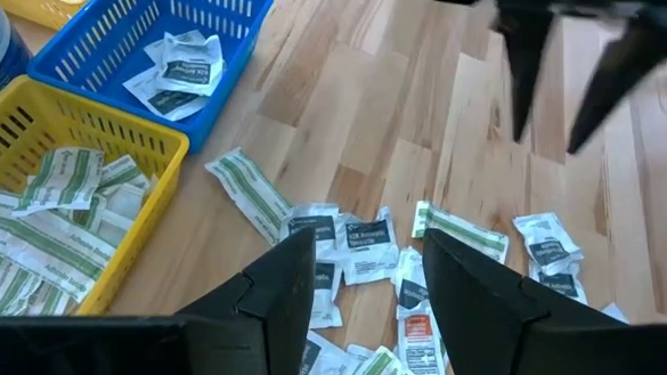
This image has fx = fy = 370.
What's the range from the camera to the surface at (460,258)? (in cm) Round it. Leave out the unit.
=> 8
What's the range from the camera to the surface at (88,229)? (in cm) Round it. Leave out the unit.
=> 22
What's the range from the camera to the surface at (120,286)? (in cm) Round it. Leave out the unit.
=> 24
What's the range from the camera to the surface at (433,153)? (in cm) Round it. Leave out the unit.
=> 34
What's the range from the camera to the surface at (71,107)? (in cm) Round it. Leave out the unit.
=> 24
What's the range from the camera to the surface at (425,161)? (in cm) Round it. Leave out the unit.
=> 34
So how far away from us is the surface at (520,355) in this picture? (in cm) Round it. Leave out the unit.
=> 6
